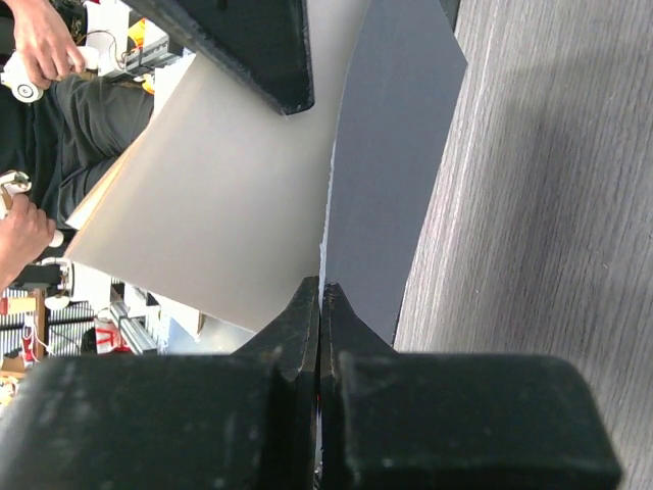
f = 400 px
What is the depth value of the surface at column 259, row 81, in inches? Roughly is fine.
4
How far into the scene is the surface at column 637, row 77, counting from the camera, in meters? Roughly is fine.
0.20
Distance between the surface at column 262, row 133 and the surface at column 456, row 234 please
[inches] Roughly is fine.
8
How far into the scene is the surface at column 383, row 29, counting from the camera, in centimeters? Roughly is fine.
15
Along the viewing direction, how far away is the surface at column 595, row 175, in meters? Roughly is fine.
0.21
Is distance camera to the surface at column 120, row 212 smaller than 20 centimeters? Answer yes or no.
yes
